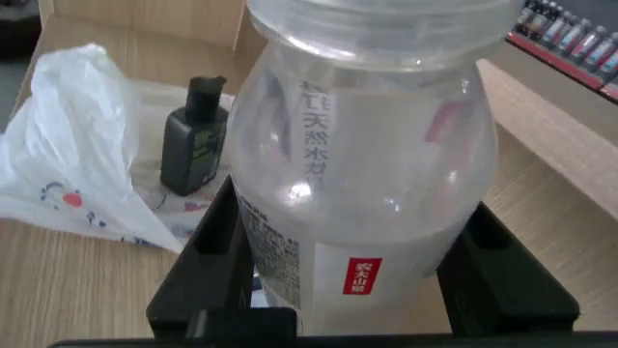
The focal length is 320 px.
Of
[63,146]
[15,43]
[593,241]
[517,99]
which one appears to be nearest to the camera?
[517,99]

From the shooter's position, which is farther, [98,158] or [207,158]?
[207,158]

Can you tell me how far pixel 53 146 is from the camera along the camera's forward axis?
246 millimetres

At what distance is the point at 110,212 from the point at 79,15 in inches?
21.12

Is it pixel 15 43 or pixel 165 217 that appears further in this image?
pixel 15 43

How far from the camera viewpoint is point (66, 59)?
0.883ft

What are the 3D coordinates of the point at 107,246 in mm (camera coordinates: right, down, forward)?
(-190, 71, 296)

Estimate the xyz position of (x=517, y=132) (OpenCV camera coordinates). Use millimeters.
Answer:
(131, -25, 194)

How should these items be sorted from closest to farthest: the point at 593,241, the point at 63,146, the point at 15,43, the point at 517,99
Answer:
1. the point at 517,99
2. the point at 63,146
3. the point at 593,241
4. the point at 15,43

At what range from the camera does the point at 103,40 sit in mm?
564

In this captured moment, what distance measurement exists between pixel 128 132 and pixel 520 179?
1.292 ft

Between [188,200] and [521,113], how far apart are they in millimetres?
329

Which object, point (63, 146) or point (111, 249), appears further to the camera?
point (111, 249)

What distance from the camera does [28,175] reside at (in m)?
0.249

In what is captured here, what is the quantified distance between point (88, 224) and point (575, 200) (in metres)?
0.457

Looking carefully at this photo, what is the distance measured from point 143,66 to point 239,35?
0.234m

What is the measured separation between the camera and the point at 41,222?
0.264m

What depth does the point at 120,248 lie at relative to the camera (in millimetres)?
299

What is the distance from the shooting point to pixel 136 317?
262 mm

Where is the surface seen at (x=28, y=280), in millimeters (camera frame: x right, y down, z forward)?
(-227, 88, 254)

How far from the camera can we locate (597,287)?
289 mm

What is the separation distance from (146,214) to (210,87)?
135 mm

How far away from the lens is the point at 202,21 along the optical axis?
665 millimetres
